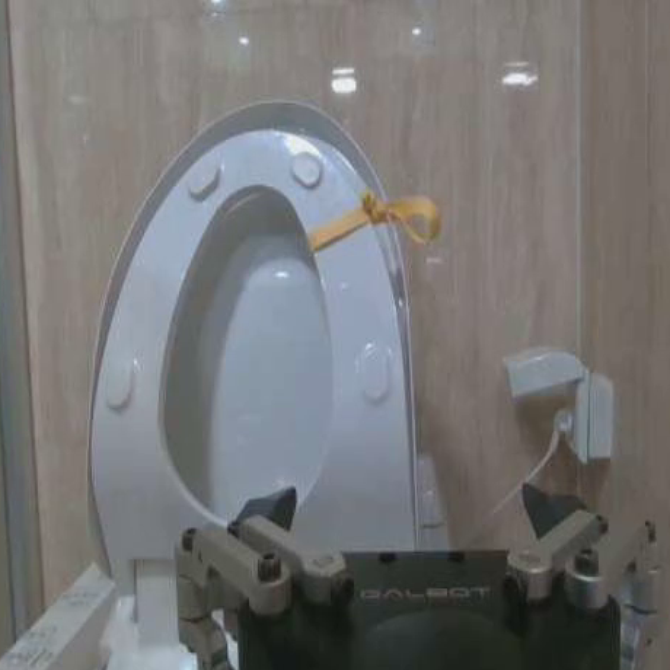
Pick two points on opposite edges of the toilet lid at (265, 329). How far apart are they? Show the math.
True size ≈ 34.2 cm
Edge pixels: (98, 340), (407, 321)
Size in the image = √((407 − 98)² + (340 − 321)²) = 310 px
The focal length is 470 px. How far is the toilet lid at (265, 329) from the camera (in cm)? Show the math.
Depth = focal length × true size ÷ size in the image = 470 × 34.2 ÷ 310 = 51.9 cm
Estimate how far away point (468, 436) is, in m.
0.81
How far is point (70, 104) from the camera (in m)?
0.88
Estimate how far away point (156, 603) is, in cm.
51.8
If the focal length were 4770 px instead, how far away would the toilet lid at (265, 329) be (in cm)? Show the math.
Depth = focal length × true size ÷ size in the image = 4770 × 34.2 ÷ 310 = 526.2 cm
